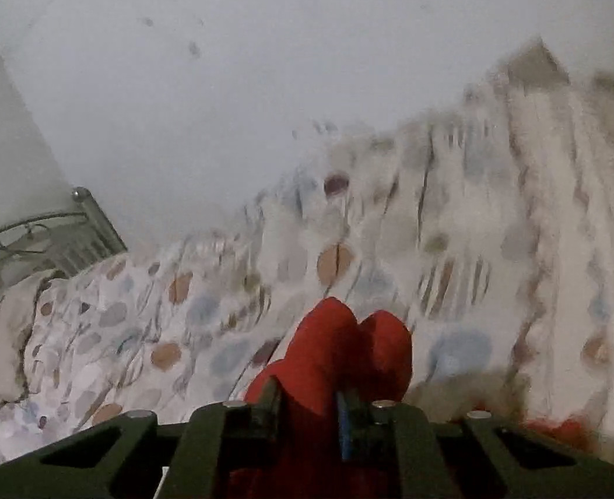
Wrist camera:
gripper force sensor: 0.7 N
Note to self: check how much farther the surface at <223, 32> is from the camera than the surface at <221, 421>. 1297 millimetres
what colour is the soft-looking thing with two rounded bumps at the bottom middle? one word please red
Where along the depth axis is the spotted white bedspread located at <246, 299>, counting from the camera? 638 millimetres
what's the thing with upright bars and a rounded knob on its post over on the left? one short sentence it's a metal headboard or bed frame end.
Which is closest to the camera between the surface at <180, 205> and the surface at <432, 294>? the surface at <432, 294>
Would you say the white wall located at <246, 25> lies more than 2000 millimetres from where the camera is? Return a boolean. false
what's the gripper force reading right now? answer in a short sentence the gripper force reads 0.7 N.
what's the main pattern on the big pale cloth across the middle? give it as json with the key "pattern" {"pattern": "spots"}
